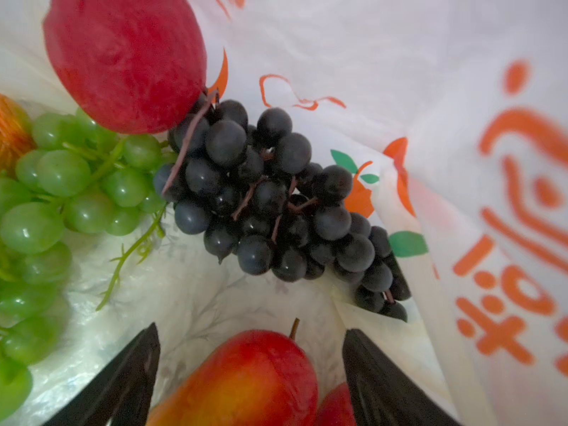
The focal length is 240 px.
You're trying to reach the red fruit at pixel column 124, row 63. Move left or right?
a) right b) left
b
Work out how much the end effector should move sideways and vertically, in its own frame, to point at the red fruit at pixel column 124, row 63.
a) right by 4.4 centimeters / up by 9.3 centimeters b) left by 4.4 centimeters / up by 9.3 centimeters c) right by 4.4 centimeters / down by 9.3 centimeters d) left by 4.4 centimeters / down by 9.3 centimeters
b
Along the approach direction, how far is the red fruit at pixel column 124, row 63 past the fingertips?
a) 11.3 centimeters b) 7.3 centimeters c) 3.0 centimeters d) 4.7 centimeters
c
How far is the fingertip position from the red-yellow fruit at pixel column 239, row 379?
1.6 centimeters
